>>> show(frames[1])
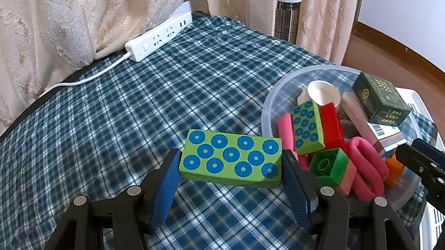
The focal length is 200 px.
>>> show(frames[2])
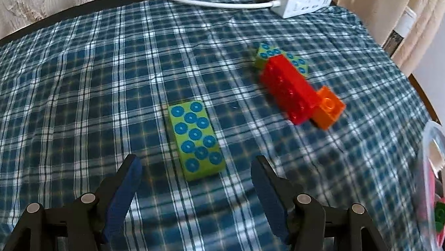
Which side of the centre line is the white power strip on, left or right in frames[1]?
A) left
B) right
A) left
